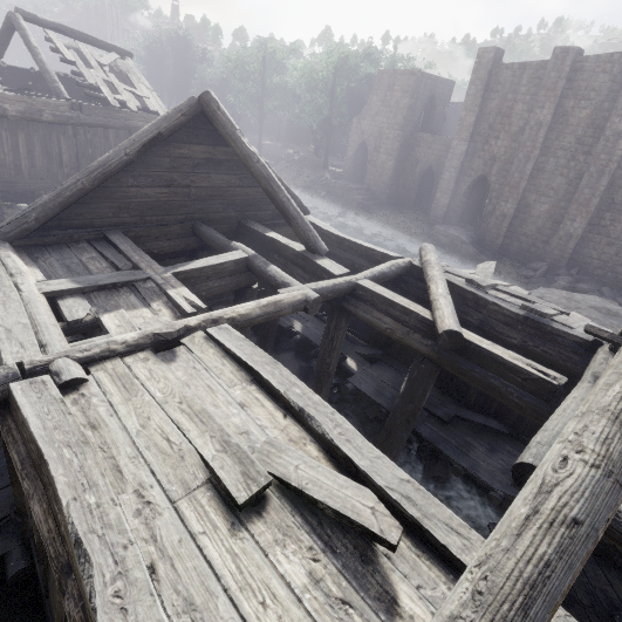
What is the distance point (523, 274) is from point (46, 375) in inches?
1104

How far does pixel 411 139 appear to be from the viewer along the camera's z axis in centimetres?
3283

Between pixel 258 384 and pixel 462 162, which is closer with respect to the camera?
pixel 258 384

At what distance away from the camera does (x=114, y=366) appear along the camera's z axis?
4.73m

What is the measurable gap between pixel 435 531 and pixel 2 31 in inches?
916

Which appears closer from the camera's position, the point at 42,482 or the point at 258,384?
the point at 42,482

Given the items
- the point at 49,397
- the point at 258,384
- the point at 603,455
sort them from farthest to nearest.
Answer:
the point at 258,384 > the point at 49,397 > the point at 603,455

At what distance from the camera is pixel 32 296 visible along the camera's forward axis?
545 cm

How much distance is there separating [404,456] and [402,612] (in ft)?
28.4

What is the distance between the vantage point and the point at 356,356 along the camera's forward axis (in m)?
11.5

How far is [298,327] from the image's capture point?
12.3 meters

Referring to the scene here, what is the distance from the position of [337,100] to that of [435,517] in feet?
140

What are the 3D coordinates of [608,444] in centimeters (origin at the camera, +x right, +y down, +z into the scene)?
(193, 87, 262)

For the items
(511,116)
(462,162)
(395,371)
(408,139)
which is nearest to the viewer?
(395,371)

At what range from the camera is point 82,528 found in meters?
2.97

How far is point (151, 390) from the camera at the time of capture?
4.47m

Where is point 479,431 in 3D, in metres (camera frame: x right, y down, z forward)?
(4.09, 2.93, 9.59)

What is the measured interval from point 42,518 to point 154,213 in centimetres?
735

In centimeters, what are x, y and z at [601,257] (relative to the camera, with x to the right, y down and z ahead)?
(1779, -337, 2416)

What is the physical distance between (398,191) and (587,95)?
14719 millimetres

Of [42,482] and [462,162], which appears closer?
[42,482]

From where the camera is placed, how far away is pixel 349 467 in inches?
162

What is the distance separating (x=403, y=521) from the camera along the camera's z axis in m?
3.73
